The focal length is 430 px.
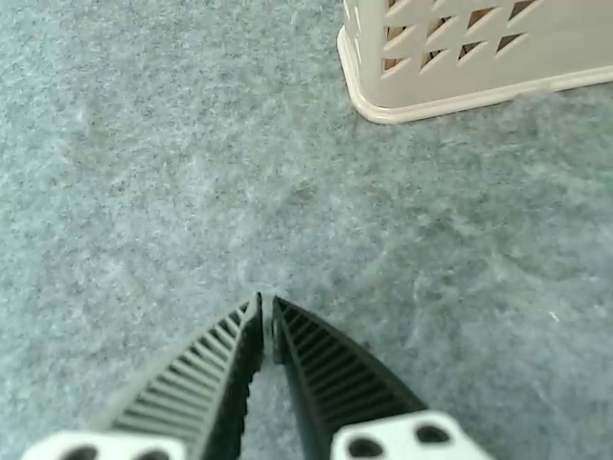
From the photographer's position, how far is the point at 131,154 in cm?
18.7

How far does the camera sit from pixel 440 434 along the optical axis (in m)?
0.073

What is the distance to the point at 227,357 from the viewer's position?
0.099 metres

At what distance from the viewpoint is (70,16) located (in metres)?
0.226

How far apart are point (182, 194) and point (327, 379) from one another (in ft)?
0.358

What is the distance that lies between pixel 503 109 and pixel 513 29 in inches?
1.31

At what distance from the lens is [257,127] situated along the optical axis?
0.186 meters

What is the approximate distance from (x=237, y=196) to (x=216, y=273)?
3.2 cm

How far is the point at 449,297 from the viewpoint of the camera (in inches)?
5.90

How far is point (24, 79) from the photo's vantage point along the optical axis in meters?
0.212

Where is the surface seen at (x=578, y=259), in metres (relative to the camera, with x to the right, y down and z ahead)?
(0.096, 0.012, 0.150)

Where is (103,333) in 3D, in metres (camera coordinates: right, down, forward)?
(-0.070, 0.039, 0.158)

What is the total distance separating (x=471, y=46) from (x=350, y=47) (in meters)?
0.052

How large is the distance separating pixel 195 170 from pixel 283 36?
78mm

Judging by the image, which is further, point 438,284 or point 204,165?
point 204,165

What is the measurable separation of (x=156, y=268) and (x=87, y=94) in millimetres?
97

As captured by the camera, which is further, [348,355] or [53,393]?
[53,393]

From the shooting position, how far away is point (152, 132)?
191 millimetres

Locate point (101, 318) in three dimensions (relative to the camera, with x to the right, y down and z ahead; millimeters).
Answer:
(-72, 34, 160)

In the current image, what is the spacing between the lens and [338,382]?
9.0cm

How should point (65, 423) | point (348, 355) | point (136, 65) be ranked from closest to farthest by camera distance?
point (348, 355) < point (65, 423) < point (136, 65)

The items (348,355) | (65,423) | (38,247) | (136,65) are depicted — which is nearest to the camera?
(348,355)
